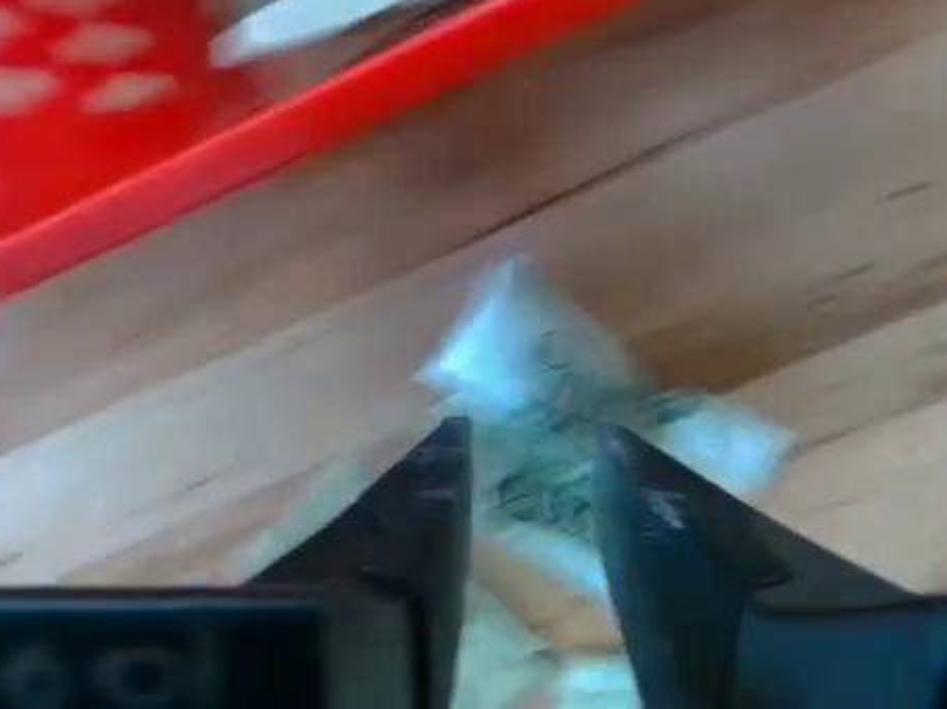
Distance of the red basket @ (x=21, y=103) from the gripper fingertips, in cm?
8.4 centimeters
